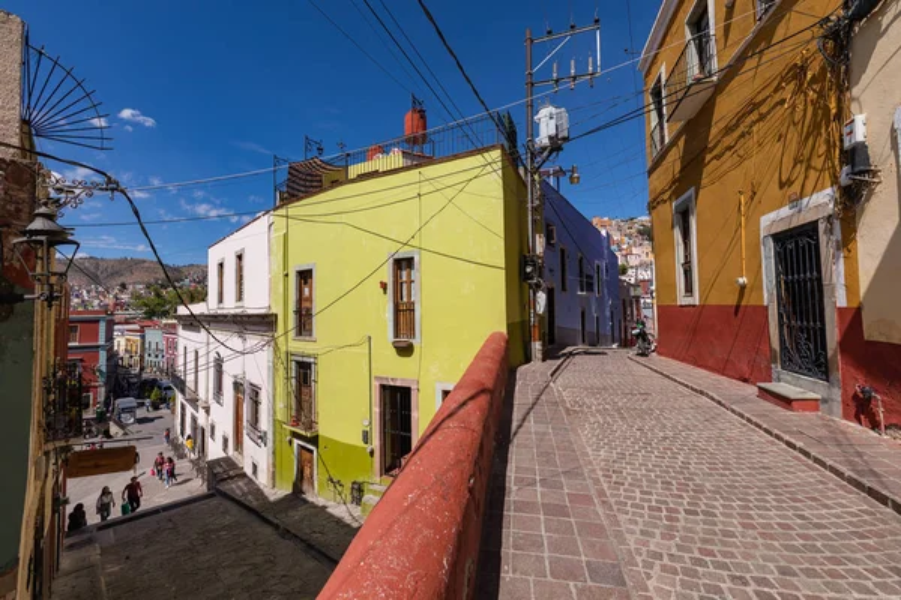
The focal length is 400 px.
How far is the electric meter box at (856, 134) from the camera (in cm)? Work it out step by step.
Endpoints: (854, 115), (854, 146)
Real span ≈ 34.2 cm
Span in the image = 146 − 115 = 31 px
Distance = focal length × real span ÷ span in the image = 400 × 34.2 ÷ 31 = 441.3 cm
